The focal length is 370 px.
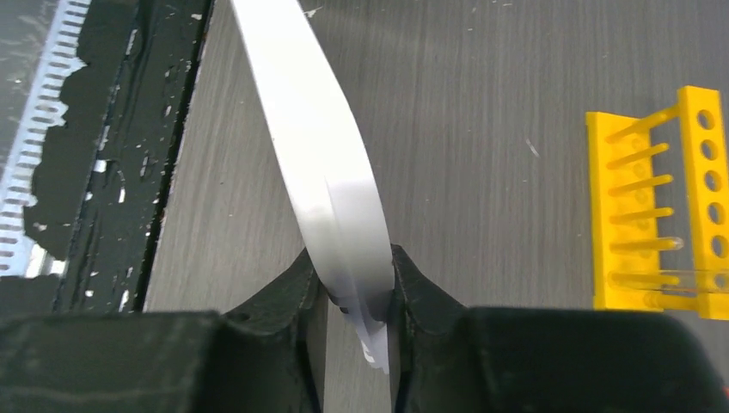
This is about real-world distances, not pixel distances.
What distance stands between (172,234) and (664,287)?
0.470 m

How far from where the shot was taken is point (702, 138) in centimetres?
36.4

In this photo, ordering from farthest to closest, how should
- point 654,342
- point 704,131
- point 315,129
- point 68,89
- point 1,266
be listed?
point 704,131, point 68,89, point 1,266, point 315,129, point 654,342

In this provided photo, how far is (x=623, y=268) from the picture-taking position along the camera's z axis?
1.337 feet

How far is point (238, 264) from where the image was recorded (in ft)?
1.140

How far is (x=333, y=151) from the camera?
0.085 meters

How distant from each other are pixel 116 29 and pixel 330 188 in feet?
1.312

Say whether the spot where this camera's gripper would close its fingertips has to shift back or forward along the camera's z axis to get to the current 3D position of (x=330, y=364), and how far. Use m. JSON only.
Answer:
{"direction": "forward", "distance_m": 0.198}

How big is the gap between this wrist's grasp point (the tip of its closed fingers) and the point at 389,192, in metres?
0.242

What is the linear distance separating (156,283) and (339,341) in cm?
17.4

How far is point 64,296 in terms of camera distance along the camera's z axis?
12.35 inches

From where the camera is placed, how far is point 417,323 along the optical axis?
68mm

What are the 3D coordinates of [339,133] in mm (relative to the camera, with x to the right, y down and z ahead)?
(-6, -17, 86)

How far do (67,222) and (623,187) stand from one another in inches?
21.76

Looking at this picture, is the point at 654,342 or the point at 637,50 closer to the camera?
the point at 654,342

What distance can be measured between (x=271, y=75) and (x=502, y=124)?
39.3cm

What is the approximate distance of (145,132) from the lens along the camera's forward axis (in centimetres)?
35.1

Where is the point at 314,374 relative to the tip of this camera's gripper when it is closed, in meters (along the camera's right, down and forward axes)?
(-0.010, 0.024, -0.058)

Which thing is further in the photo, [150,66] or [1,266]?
[150,66]

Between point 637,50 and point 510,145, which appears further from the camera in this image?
point 637,50

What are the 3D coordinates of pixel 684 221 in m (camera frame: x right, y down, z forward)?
(0.392, 0.017, 0.454)

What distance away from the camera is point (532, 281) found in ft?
1.317

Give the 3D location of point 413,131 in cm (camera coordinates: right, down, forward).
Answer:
(5.0, -8.3, 40.5)

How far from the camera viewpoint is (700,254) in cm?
34.3

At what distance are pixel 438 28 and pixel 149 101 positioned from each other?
32.2 centimetres

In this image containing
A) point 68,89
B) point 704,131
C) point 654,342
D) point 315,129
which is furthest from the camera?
point 704,131

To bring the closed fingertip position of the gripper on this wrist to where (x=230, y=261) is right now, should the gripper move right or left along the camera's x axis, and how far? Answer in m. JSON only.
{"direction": "left", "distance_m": 0.124}
